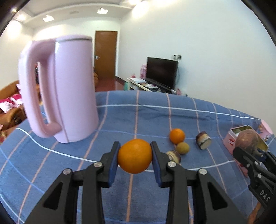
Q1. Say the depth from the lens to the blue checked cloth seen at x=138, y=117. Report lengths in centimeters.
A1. 28.2

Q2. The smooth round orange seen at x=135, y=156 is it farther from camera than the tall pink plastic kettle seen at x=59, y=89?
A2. nope

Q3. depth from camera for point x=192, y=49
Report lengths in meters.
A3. 1.104

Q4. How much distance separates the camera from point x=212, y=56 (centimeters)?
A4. 87.4

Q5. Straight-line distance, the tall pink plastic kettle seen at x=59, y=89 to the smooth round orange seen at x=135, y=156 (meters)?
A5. 0.161

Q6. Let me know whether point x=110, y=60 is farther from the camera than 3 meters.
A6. yep

